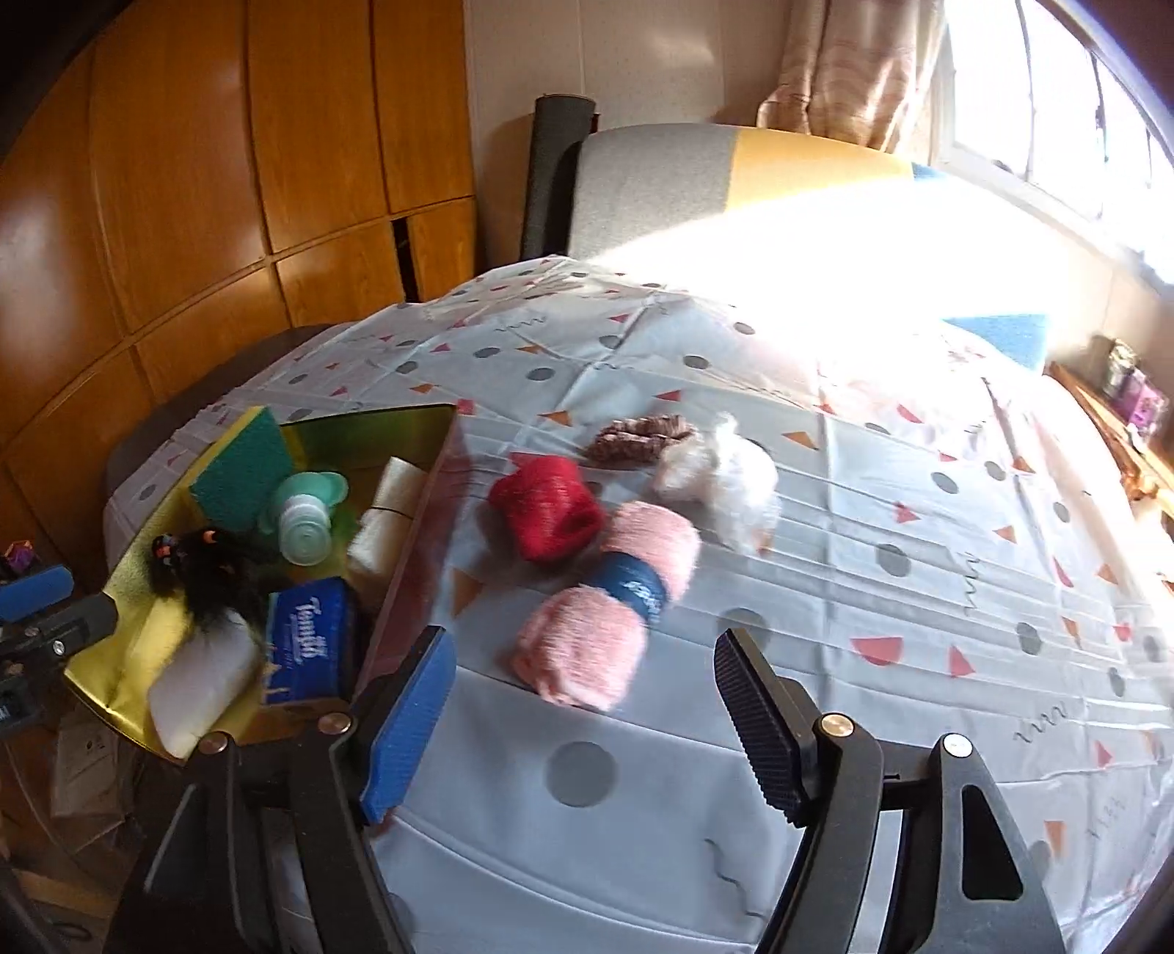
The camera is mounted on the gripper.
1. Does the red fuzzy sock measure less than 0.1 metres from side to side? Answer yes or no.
Yes.
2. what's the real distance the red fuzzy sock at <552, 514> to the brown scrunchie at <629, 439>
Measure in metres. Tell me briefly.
It's about 0.098 metres.
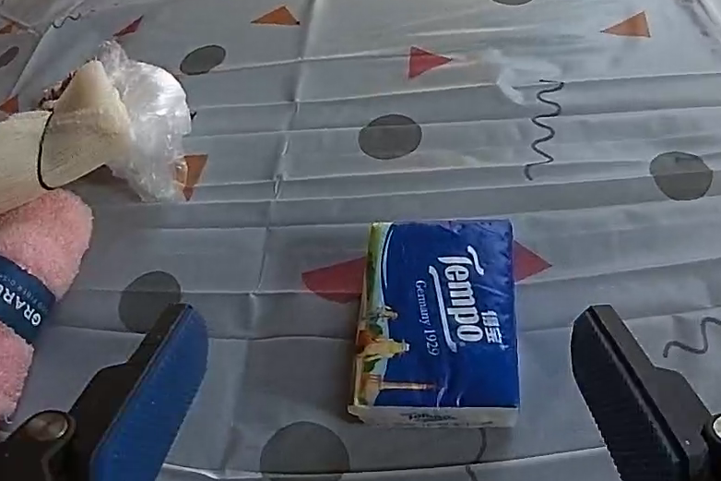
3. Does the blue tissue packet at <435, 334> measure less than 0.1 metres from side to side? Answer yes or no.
Yes.
